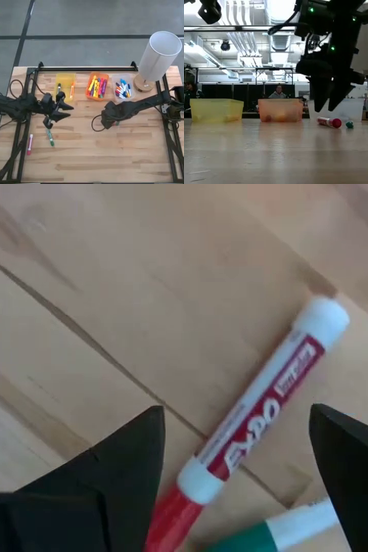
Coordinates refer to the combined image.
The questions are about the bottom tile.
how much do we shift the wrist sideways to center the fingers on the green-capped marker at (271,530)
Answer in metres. Right by 0.013 m.
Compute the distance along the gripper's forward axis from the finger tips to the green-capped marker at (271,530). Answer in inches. 0.2 in.
